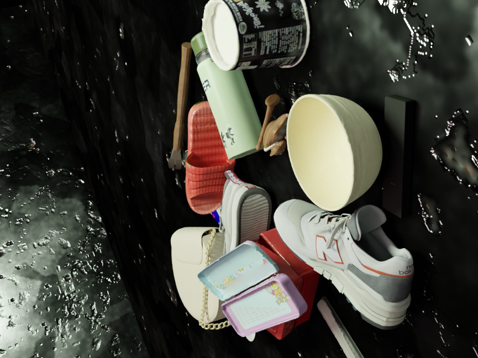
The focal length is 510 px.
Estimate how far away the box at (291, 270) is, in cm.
92.0
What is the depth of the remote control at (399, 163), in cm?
61.1
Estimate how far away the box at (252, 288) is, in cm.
88.3
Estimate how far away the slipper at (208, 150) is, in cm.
103.8
